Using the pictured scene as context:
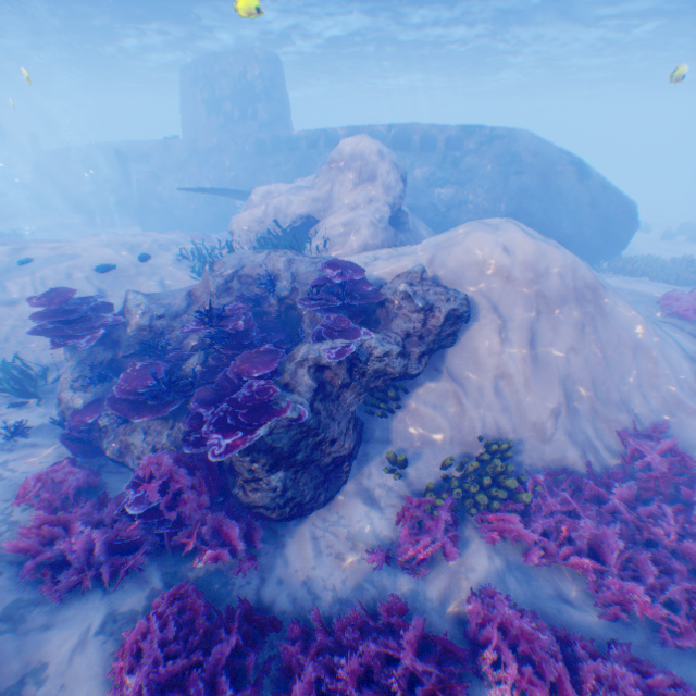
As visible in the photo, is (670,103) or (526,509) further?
(670,103)

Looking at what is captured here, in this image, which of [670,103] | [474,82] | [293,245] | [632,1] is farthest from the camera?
[670,103]

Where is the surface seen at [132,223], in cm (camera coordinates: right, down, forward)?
(-1724, -995, 2780)

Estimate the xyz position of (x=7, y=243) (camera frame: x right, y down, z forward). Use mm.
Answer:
(-12935, -3982, 13203)

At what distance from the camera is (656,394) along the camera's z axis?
7.47 metres

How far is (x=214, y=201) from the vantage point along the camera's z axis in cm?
2336

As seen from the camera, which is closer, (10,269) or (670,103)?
(10,269)

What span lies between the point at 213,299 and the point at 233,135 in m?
19.1

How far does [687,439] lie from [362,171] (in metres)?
11.7

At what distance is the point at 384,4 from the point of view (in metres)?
19.7

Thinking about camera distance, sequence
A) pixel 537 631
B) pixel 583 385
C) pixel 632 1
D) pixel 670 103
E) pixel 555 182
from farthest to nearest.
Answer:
1. pixel 670 103
2. pixel 632 1
3. pixel 555 182
4. pixel 583 385
5. pixel 537 631

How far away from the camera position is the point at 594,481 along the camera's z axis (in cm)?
652

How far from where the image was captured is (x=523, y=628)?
14.6 feet

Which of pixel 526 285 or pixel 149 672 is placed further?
pixel 526 285

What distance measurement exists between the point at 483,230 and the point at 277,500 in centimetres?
720

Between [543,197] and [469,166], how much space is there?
3.63m

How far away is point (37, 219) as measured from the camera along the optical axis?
30.7 m

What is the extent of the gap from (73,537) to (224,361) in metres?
3.43

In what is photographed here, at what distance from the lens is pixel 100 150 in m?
29.3

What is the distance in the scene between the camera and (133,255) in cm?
1314

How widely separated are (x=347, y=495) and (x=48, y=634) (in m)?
4.33

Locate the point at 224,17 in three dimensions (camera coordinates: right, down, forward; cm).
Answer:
(-778, -2079, 2192)

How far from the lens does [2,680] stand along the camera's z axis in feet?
12.0
